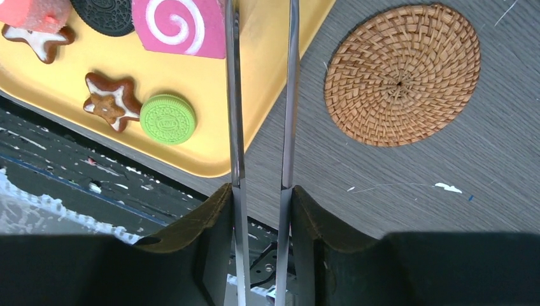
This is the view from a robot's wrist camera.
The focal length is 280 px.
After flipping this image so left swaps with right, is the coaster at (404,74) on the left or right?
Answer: Left.
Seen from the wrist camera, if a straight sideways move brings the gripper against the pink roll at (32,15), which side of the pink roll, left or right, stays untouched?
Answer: Left.
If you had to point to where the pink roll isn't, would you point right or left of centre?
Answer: Right.
